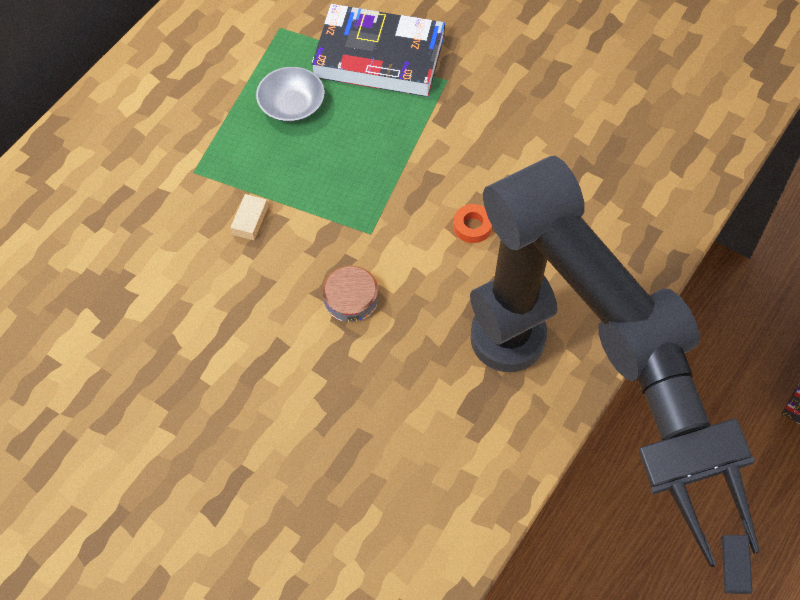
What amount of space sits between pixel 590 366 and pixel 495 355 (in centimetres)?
14.9

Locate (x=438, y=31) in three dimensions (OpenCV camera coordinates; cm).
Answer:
(6.7, -46.6, 209.4)

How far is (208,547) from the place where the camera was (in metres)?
1.689

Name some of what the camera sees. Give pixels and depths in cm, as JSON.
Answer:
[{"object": "bowl", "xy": [290, 93], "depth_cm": 207.0}]

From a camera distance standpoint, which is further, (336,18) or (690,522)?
(336,18)

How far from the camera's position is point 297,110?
6.734 ft

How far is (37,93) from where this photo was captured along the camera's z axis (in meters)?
2.146

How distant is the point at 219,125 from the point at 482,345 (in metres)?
0.613

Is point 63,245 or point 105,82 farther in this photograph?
point 105,82

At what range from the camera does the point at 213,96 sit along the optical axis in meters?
2.074

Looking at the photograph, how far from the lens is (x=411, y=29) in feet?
6.878

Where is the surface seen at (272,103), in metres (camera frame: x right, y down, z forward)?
(-0.218, -0.335, 2.059)

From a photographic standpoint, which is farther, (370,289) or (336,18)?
(336,18)

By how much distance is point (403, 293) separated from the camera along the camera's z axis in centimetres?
188.3

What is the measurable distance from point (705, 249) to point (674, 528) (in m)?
0.924

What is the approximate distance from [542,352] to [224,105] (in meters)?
0.702

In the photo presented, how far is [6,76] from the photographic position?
6.730 ft

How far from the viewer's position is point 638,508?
2.653 m
